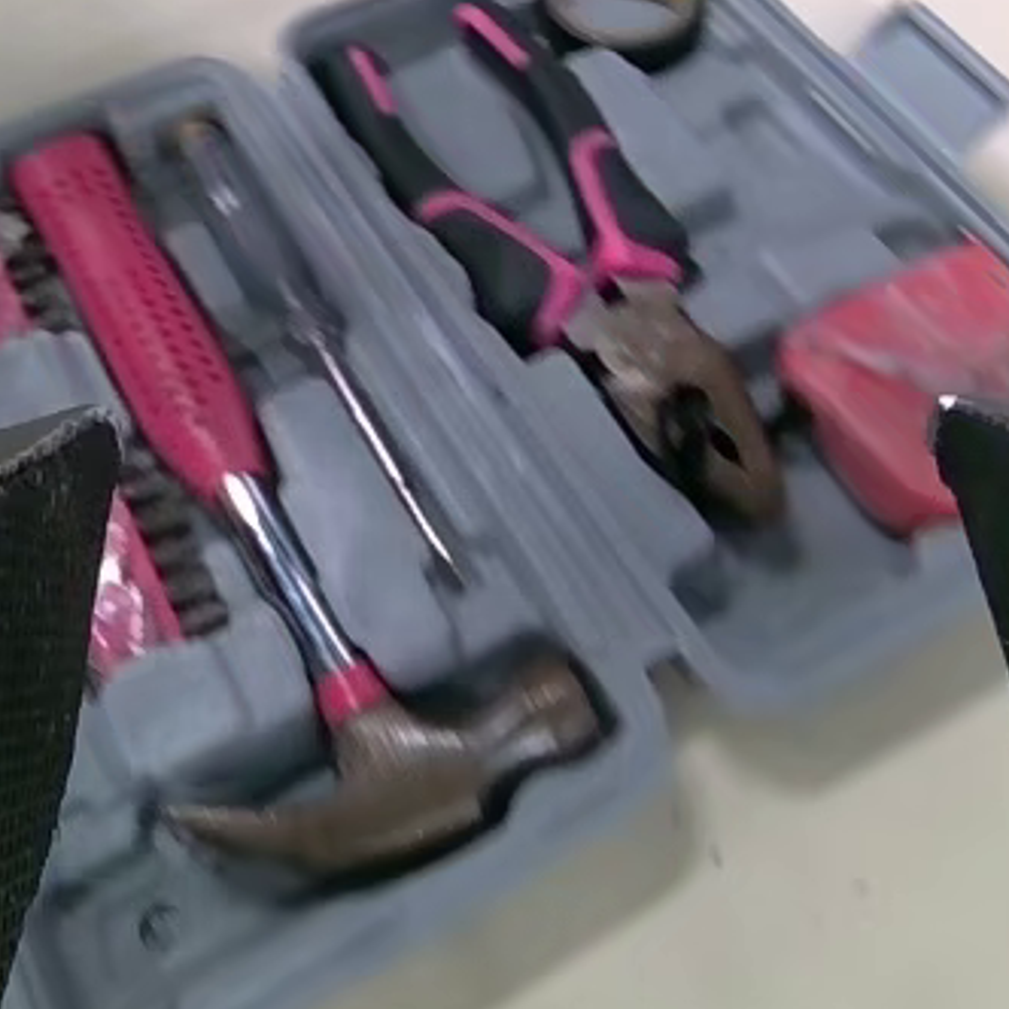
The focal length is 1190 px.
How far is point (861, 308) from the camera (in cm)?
24.9
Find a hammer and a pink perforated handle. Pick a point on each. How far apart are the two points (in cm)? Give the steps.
Hammer: pixel (417, 785), depth ≈ 20.1 cm
Pink perforated handle: pixel (168, 366), depth ≈ 24.7 cm
Gap in the image plane ≈ 8.7 cm
Depth gap = 24.7 - 20.1 = 4.6 cm
Distance = sqrt(gap in the image plane^2 + depth gap^2) = sqrt(8.7^2 + 4.6^2) = 9.8 cm
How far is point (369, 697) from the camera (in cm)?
21.1
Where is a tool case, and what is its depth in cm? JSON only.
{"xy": [803, 162], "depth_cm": 28.0}
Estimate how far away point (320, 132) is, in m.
0.283
